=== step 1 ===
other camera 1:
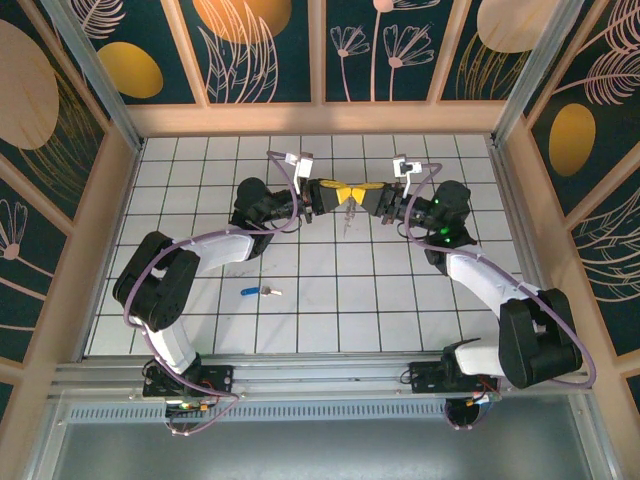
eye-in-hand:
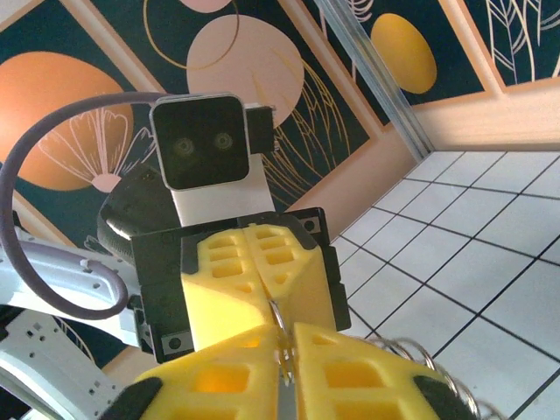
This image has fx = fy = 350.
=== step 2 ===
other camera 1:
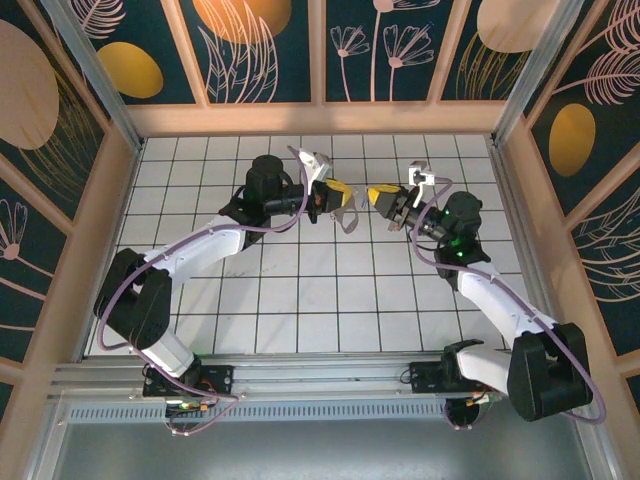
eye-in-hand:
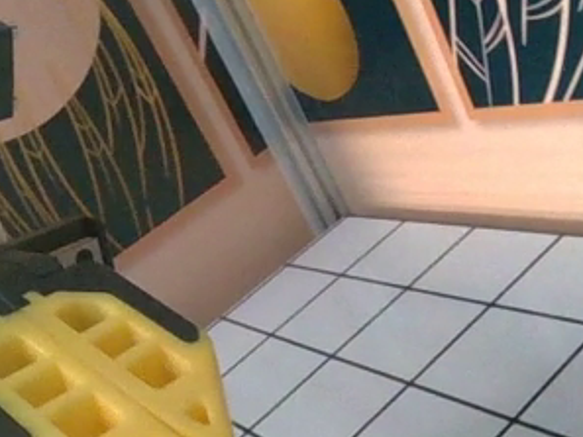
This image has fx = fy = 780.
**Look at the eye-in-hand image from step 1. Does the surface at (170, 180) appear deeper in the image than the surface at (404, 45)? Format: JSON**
{"value": false}

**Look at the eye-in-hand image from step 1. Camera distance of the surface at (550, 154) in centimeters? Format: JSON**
{"value_cm": 53.7}

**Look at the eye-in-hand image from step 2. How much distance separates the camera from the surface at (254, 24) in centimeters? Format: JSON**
{"value_cm": 88.2}

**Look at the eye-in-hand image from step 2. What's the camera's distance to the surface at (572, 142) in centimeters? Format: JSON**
{"value_cm": 65.0}

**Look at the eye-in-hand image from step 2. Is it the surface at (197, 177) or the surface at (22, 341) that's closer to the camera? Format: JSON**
{"value": "surface at (22, 341)"}

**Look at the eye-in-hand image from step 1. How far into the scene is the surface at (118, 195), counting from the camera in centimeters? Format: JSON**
{"value_cm": 22.7}

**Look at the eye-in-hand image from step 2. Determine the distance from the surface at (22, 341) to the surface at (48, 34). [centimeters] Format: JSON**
{"value_cm": 70.1}

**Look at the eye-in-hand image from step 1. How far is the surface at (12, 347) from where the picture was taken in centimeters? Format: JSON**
{"value_cm": 36.0}

